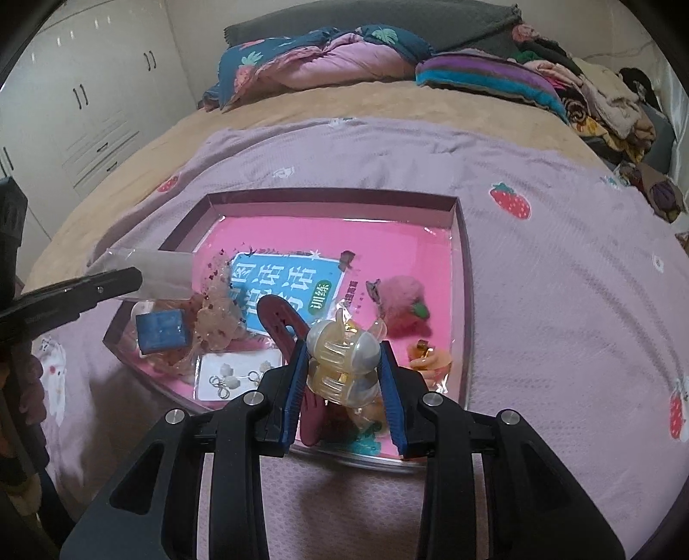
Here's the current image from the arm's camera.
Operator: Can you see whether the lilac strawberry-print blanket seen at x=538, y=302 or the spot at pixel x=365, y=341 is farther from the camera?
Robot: The lilac strawberry-print blanket seen at x=538, y=302.
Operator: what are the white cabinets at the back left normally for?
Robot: storing clothes and household items
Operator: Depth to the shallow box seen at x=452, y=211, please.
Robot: 0.235 metres.
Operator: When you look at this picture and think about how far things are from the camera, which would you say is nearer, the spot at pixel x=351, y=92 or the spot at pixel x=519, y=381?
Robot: The spot at pixel x=519, y=381.
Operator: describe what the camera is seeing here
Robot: A black gripper with blue fingertips holds a shiny, pale gold and pearly hair clip over a shallow pink-lined box of small items on a bed, with another gripper at the left edge.
